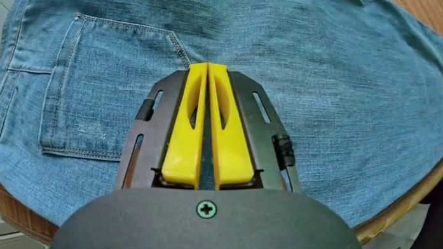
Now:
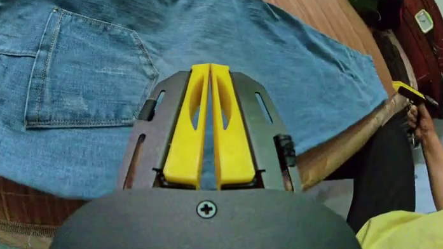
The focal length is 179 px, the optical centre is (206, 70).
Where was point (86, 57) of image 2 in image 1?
[108, 71]
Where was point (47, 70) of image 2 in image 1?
[63, 90]
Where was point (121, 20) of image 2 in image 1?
[154, 19]
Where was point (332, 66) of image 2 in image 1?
[433, 68]
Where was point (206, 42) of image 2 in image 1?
[271, 44]
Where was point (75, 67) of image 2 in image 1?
[95, 85]
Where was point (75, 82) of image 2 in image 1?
[94, 105]
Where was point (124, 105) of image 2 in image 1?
hidden
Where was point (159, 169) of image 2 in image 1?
on the gripper
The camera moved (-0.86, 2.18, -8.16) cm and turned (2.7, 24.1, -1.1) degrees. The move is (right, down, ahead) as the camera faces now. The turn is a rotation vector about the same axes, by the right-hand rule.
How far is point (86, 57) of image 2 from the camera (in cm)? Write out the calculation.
Match in image 1: (108, 71)
Lens distortion: too large to triangulate
Depth ≈ 19.2 cm
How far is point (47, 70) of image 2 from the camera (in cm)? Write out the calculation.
Match in image 1: (63, 90)
Lens distortion: too large to triangulate
Depth ≈ 15.5 cm
